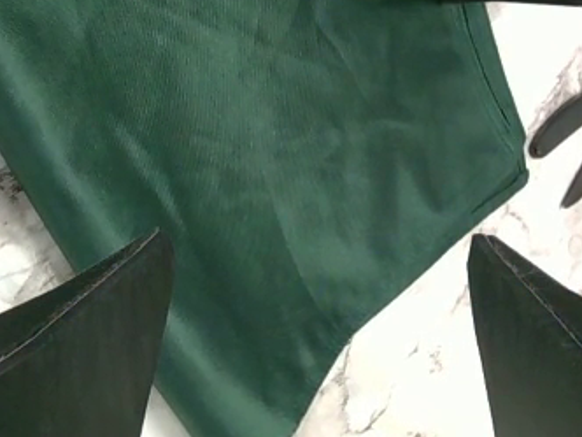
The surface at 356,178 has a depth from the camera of 30.6 centimeters.
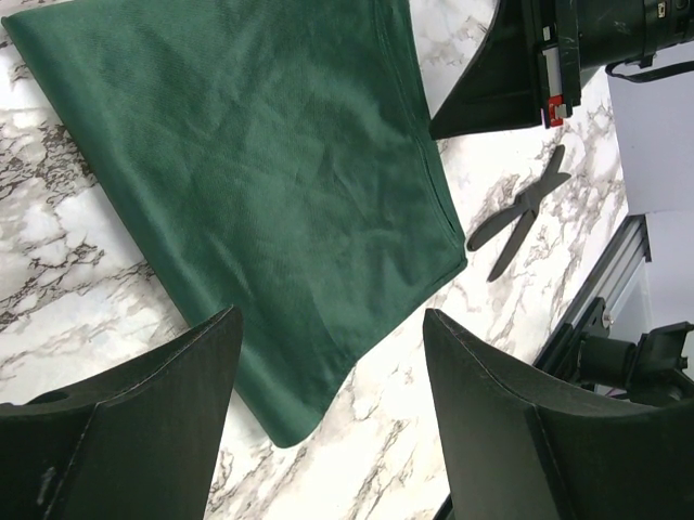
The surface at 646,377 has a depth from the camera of 47.6 centimeters.
